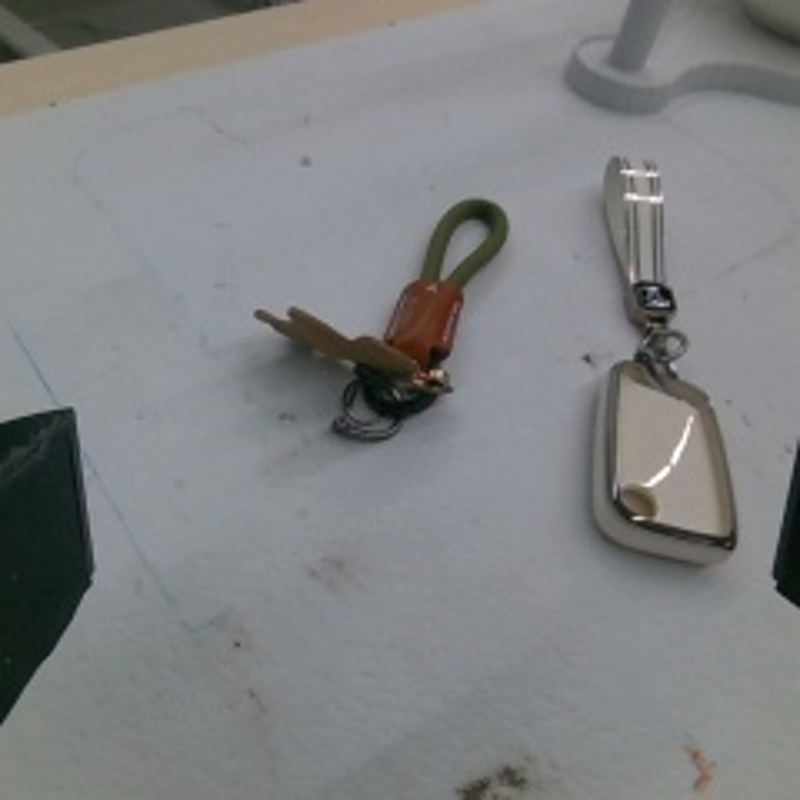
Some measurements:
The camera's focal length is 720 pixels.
Query: Numbering the items starting from the image's right edge, which gets number 1, the key fob or the keychain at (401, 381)?
Result: The key fob
Query: Put a dot at the midpoint of the keychain and the key fob: is the keychain to the dot's right or left?
Result: Left
